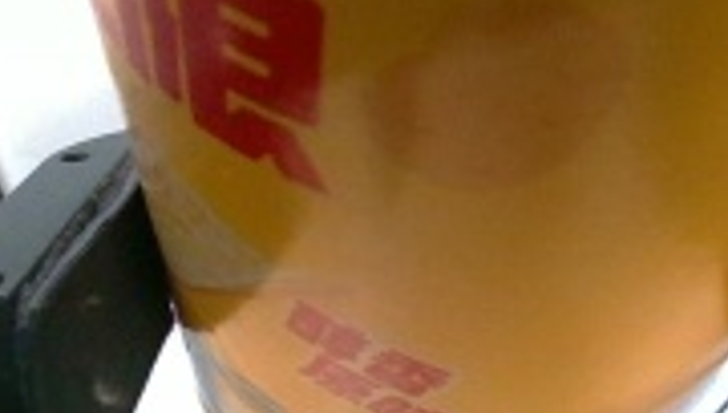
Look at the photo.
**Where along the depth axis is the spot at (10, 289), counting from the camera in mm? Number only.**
73

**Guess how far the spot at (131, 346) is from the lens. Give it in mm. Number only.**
93

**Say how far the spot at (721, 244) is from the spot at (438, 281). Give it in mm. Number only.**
20

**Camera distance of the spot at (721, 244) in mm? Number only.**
61

